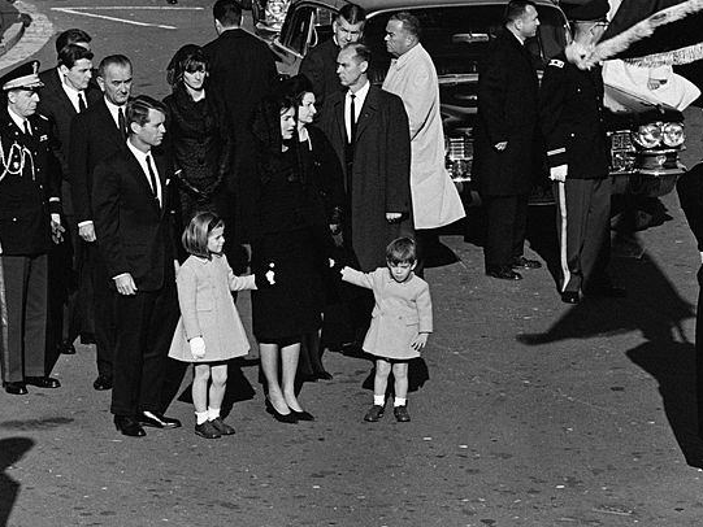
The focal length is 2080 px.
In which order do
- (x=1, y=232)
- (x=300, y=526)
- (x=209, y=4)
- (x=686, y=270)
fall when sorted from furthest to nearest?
1. (x=209, y=4)
2. (x=686, y=270)
3. (x=1, y=232)
4. (x=300, y=526)

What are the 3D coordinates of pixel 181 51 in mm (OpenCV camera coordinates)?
(-1035, -1293, 12632)

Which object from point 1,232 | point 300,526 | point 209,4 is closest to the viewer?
point 300,526

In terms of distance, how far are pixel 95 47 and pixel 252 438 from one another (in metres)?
12.4

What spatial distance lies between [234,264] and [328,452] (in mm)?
2296

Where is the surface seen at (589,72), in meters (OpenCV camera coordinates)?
(1.62, -1.30, 14.21)

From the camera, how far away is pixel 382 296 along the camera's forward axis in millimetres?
11744

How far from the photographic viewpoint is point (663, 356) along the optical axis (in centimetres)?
1286

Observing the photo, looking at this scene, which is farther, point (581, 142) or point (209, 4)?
point (209, 4)

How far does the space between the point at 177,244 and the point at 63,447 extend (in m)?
1.34

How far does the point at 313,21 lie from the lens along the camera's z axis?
675 inches

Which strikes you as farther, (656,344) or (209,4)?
(209,4)

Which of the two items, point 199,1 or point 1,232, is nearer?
point 1,232

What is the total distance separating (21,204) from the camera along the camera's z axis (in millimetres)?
12165

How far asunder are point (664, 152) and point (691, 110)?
4.84 m

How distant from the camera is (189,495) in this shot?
34.1 feet

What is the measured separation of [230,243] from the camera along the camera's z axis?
1288 cm

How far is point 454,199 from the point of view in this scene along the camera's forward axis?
1393cm

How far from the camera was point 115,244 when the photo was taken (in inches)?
449

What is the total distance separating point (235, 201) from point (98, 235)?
1.32 m

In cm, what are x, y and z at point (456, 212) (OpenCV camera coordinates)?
(70, -34, 1391)

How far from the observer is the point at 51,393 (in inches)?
479

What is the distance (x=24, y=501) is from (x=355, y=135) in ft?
11.9
